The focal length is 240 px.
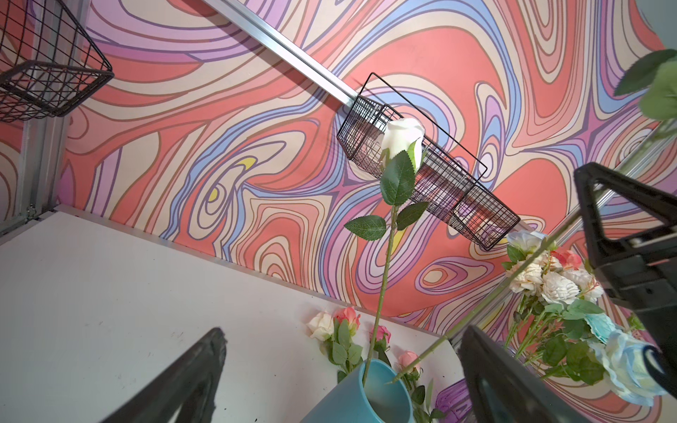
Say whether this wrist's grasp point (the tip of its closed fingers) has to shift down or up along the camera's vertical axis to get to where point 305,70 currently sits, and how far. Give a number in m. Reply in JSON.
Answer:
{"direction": "up", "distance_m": 0.285}

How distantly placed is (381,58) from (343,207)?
1.052 feet

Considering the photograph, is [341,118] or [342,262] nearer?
[341,118]

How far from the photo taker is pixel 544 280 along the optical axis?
0.504 metres

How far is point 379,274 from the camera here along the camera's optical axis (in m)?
0.724

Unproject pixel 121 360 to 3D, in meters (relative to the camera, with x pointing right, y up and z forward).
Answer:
(-0.308, -0.200, 0.331)

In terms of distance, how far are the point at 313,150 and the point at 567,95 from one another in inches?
25.54

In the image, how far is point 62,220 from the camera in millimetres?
437

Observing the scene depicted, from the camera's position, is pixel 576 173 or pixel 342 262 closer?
pixel 576 173

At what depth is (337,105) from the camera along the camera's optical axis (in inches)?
19.90

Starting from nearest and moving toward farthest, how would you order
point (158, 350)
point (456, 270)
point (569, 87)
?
point (158, 350)
point (569, 87)
point (456, 270)

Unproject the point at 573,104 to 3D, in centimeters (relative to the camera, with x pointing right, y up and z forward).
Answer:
(59.3, 24.7, 60.2)

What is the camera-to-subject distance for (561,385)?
0.627 metres

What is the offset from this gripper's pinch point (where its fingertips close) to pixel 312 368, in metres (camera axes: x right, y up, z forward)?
(-0.056, -0.255, 0.387)

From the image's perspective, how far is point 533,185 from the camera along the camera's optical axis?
2.240 ft

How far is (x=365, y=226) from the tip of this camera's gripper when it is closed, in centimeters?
18.1

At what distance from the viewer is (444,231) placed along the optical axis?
2.310 ft

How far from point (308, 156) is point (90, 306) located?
43.5cm

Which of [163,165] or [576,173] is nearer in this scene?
[576,173]

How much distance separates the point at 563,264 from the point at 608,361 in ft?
0.903

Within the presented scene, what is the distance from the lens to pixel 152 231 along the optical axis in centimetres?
53.7

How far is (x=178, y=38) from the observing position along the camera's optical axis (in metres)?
0.408

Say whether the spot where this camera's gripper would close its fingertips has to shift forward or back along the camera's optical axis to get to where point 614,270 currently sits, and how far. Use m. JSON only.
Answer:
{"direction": "forward", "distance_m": 0.063}

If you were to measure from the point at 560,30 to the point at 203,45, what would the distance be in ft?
2.456

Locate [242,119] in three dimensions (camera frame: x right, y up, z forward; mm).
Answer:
(-202, 168, 482)

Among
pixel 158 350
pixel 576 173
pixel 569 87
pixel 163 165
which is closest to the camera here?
pixel 576 173

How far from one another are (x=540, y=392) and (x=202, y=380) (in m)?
0.104
